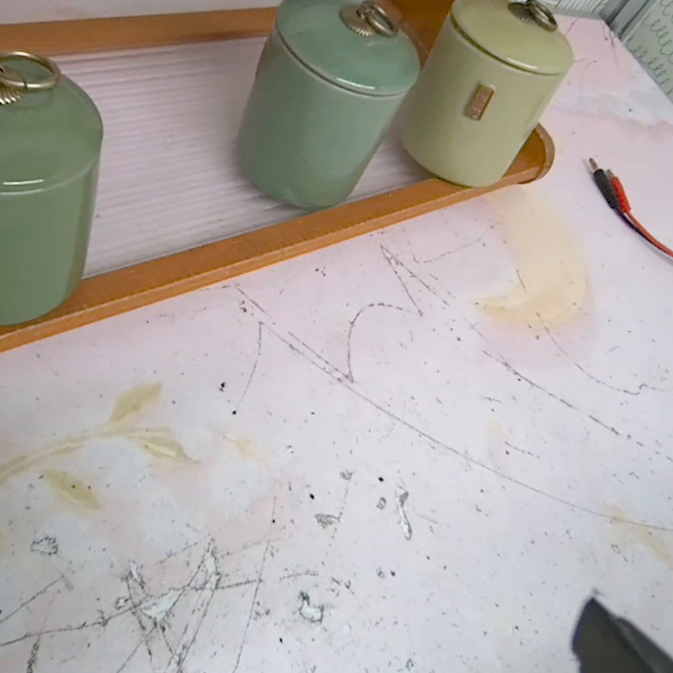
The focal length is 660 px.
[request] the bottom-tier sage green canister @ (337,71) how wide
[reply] 2.9 inches
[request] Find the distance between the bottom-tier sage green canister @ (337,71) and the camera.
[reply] 12.6 inches
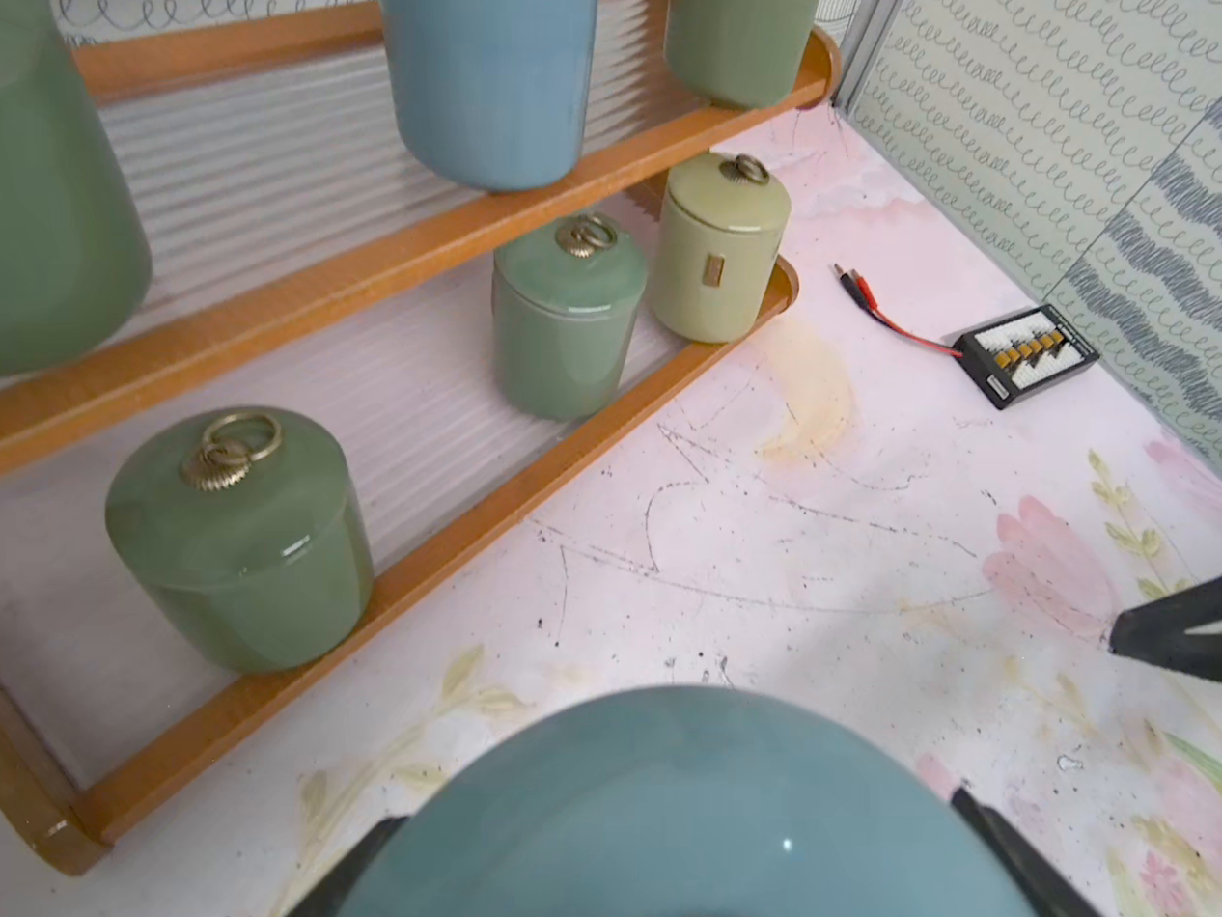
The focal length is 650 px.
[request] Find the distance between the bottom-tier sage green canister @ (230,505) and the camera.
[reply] 8.7 inches
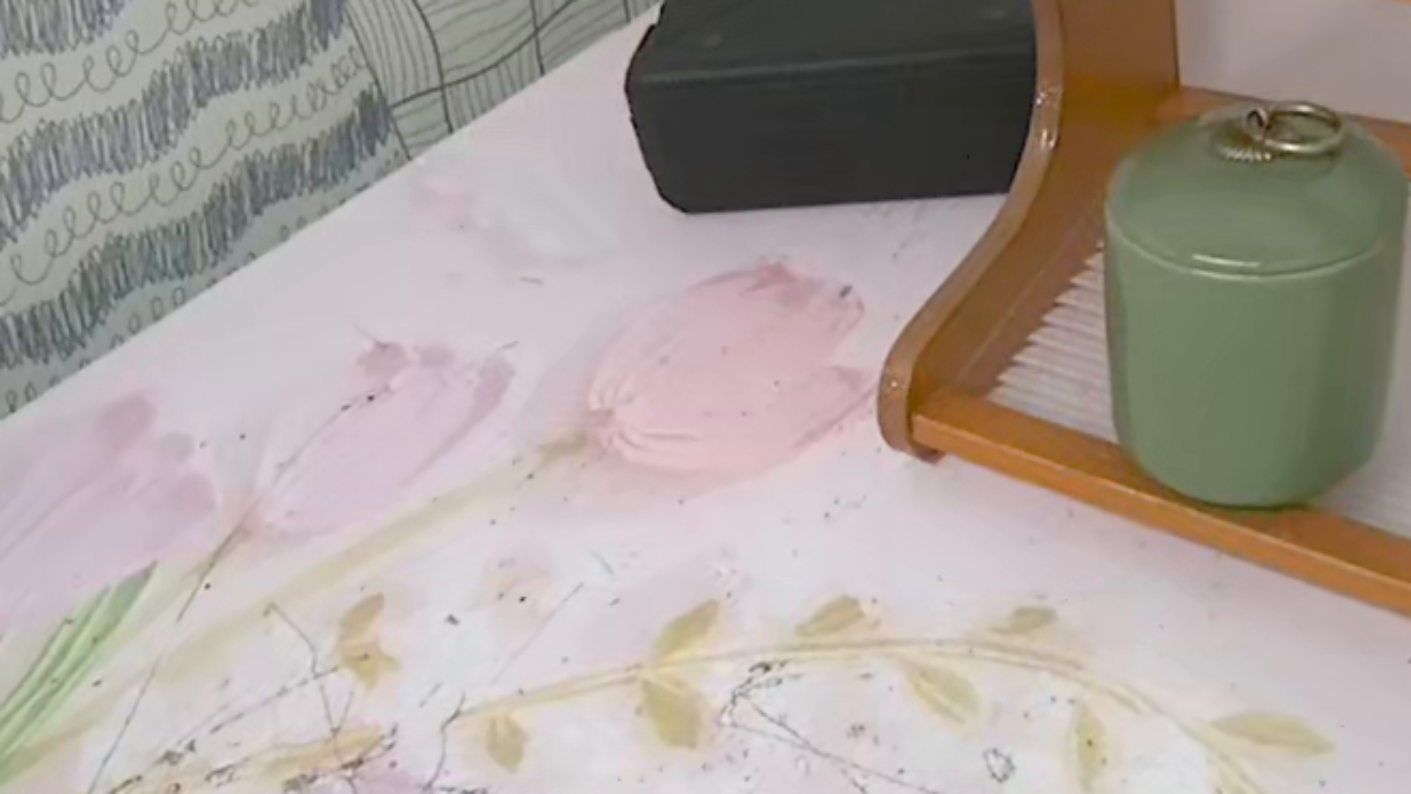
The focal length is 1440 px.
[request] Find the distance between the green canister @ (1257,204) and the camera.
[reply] 13.7 inches
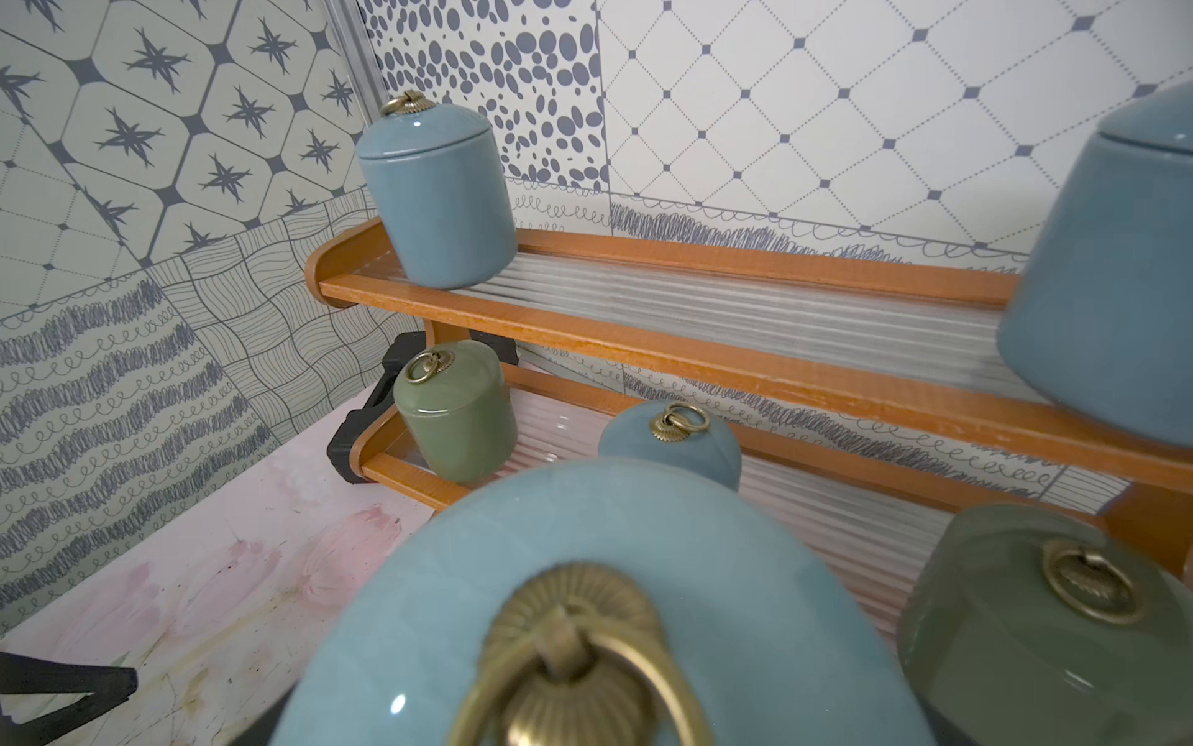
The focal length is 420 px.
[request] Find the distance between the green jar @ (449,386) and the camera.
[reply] 10.9 inches
